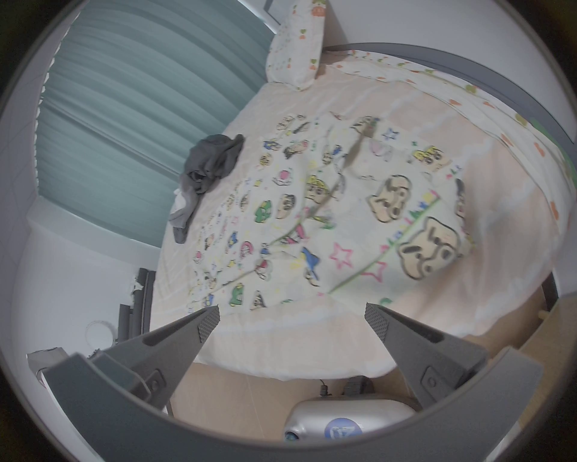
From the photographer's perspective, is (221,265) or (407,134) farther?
(221,265)

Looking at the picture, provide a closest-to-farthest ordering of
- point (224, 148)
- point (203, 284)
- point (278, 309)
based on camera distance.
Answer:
1. point (278, 309)
2. point (203, 284)
3. point (224, 148)

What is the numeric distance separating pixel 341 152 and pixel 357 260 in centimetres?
16.0

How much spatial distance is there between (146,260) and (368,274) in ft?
10.19

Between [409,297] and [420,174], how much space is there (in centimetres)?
13.4

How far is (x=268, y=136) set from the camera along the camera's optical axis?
1.379 feet

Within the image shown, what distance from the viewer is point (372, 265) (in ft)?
0.48

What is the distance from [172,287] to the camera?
611mm

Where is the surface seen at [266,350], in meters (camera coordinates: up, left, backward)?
(-0.186, 0.034, -0.205)

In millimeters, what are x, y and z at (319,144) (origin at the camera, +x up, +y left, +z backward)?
(158, -58, -259)

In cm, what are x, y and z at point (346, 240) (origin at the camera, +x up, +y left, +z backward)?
(-1.1, -6.9, -17.5)

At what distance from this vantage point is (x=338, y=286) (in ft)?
0.54

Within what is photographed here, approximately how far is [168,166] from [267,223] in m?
1.78

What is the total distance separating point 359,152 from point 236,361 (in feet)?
1.40

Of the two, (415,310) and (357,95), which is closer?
(415,310)

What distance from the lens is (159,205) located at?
5.424 feet

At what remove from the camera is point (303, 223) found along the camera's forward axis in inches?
8.81

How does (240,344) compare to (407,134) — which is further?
(240,344)

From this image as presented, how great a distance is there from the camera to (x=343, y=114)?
26.7 centimetres

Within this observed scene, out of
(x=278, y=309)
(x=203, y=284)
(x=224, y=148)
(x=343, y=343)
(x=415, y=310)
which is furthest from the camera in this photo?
(x=224, y=148)

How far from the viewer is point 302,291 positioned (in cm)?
19.0

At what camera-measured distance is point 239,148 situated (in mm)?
539

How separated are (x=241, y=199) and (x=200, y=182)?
32.4 cm
